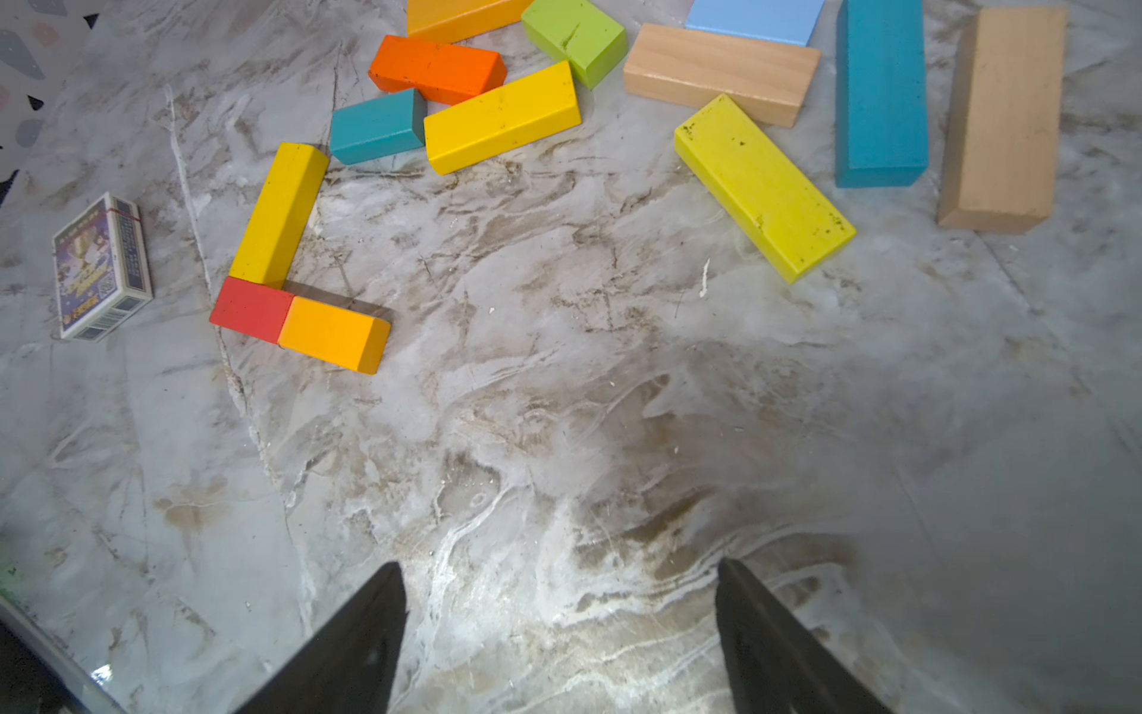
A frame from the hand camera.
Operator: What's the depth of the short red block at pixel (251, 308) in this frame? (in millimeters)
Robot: That's 243 mm.
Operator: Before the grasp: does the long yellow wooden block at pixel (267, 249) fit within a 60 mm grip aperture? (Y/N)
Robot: Y.
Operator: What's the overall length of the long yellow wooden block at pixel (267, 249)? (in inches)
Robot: I'd say 3.5 in.
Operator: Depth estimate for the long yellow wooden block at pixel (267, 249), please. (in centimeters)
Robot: The long yellow wooden block at pixel (267, 249) sits about 25.1 cm away.
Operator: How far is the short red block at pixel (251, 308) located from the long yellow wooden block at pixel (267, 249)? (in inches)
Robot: Just about 1.5 in.
